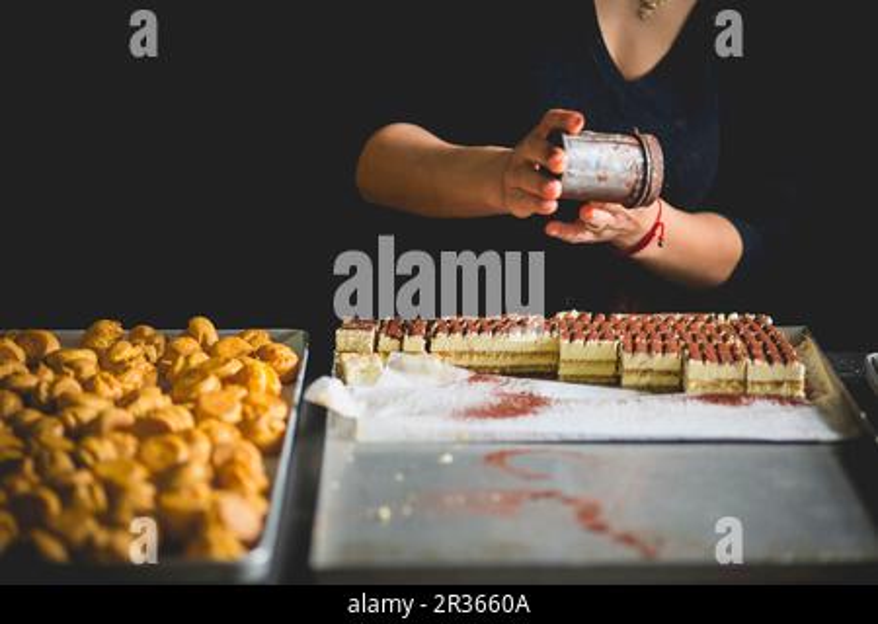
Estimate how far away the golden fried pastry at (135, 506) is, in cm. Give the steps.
Edge pixels: (110, 508), (154, 507)
Actual size ≈ 8.2 cm
Size in the image = sqrt((154 - 110)^2 + (508 - 507)^2) = 44 px
Focal length ≈ 1050 px
Depth = focal length * actual size / size in the image = 1050 * 8.2 / 44 = 195.7 cm
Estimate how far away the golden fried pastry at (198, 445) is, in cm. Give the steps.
Edge pixels: (196, 428), (196, 461)
Actual size ≈ 6.6 cm
Size in the image = 461 - 428 = 33 px
Depth = focal length * actual size / size in the image = 1050 * 6.6 / 33 = 210.0 cm
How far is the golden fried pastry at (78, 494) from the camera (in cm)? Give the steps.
Edge pixels: (56, 490), (105, 490)
Actual size ≈ 9.1 cm
Size in the image = 105 - 56 = 49 px
Depth = focal length * actual size / size in the image = 1050 * 9.1 / 49 = 195.0 cm
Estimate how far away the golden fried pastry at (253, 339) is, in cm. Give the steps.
Edge pixels: (239, 337), (271, 337)
Actual size ≈ 9.0 cm
Size in the image = 271 - 239 = 32 px
Depth = focal length * actual size / size in the image = 1050 * 9.0 / 32 = 295.3 cm
